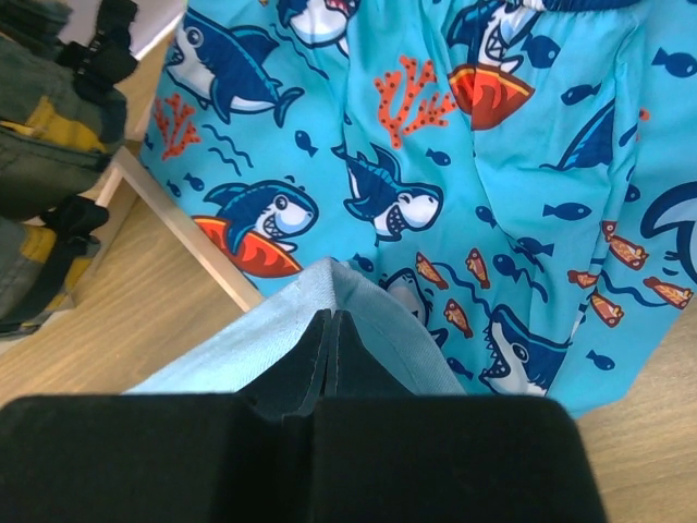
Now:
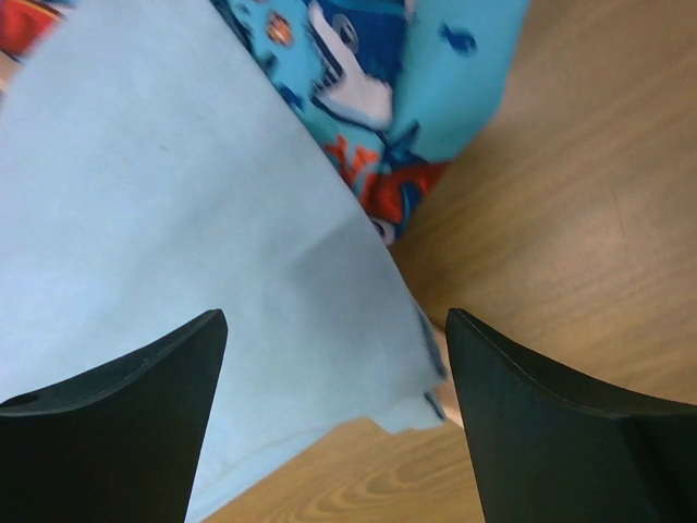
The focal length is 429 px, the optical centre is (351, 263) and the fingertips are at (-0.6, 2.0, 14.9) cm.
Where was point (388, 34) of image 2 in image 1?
[553, 363]
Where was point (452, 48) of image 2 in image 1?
[595, 365]
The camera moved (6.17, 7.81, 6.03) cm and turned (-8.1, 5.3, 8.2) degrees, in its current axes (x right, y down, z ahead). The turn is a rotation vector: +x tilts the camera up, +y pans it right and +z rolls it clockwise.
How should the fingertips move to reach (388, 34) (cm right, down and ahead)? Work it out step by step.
Match in image 1: (553, 363)
Lens distortion: small
Corrected for the turn = (553, 363) rotated by (8.1, -5.3, -8.2) degrees = (511, 273)
Parallax in y = 273 − 34 = 239 px
Pixels from centre = 273 − 263 = 10 px
Depth = (focal length × move down − pixels from centre × move ahead) / parallax = (429 × 7.81 − 10 × 6.03) / 239 = (3350.49 − 60.3) / 239 = 3290.19 / 239 = 13.8 cm
Right of the camera = (x − centre x) × depth / focal length = (388 − 351) × 13.8 / 429 = 1.2 cm
Down from the camera = (y − centre y) × depth / focal length = (34 − 263) × 13.8 / 429 = -7.4 cm
From the fingertips = (right, down, depth) − fingertips = (1.2, -7.4, 13.8) − (-0.6, 2.0, 14.9) = (1.8, -9.4, -1.1) cm
If I closed now, would that point be between the fingertips? no
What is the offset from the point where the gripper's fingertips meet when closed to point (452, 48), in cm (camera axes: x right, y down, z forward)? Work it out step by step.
Match in image 1: (595, 365)
Lens distortion: small
Corrected for the turn = (595, 365) rotated by (8.1, -5.3, -8.2) degrees = (548, 269)
Parallax in y = 269 − 48 = 221 px
Pixels from centre = 269 − 263 = 6 px
Depth = (focal length × move down − pixels from centre × move ahead) / parallax = (429 × 7.81 − 6 × 6.03) / 221 = (3350.49 − 36.18) / 221 = 3314.31 / 221 = 15.0 cm
Right of the camera = (x − centre x) × depth / focal length = (452 − 351) × 15.0 / 429 = 3.5 cm
Down from the camera = (y − centre y) × depth / focal length = (48 − 263) × 15.0 / 429 = -7.5 cm
From the fingertips = (right, down, depth) − fingertips = (3.5, -7.5, 15.0) − (-0.6, 2.0, 14.9) = (4.1, -9.5, 0.1) cm
If I closed now, would that point be between the fingertips? no
